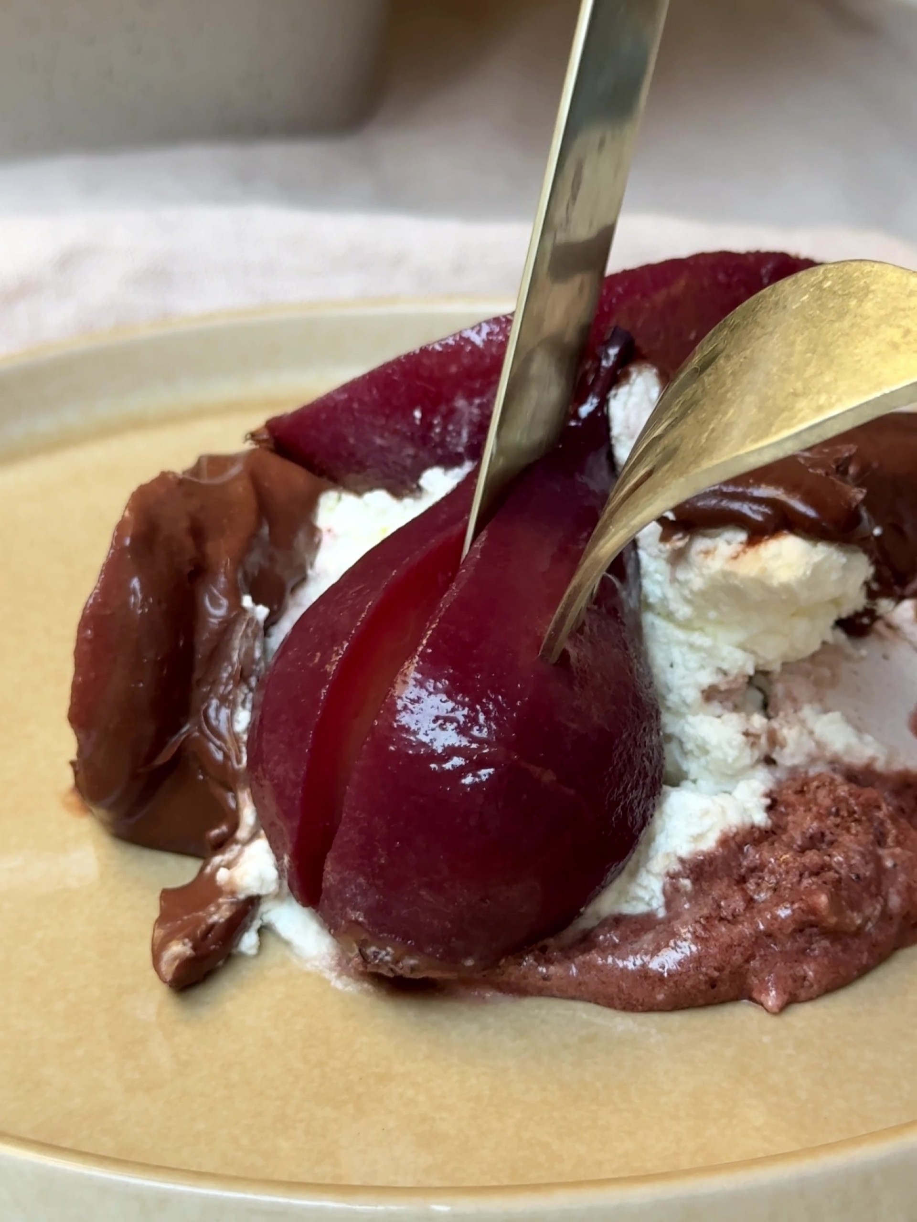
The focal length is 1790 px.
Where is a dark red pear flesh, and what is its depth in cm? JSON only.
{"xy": [500, 748], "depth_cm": 21.0}
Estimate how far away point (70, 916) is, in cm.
23.3
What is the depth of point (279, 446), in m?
0.264
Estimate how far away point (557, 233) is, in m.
0.206
